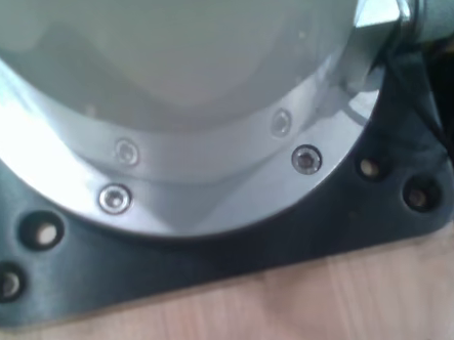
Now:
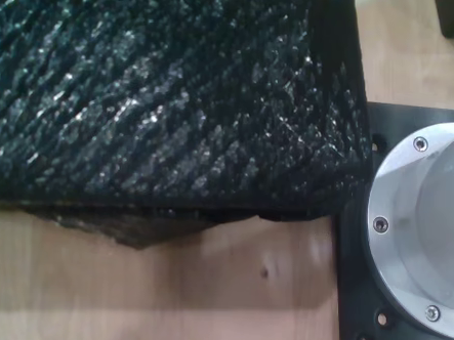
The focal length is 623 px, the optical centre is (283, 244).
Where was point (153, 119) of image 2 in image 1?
out of view
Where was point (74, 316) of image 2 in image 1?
out of view
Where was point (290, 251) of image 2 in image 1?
out of view
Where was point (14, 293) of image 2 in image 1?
out of view
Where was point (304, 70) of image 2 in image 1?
out of view
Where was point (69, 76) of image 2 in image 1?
out of view
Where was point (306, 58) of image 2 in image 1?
out of view
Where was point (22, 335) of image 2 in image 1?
out of view
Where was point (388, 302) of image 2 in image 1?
[42, 199]
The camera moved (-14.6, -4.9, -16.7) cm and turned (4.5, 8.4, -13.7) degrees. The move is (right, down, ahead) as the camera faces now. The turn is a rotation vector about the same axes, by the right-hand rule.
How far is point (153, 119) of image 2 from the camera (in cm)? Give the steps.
Same point in image 1: out of view, so can't triangulate
Estimated depth ≈ 21.9 cm
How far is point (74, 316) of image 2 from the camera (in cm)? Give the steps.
Same point in image 1: out of view, so can't triangulate
Estimated depth ≈ 29.4 cm
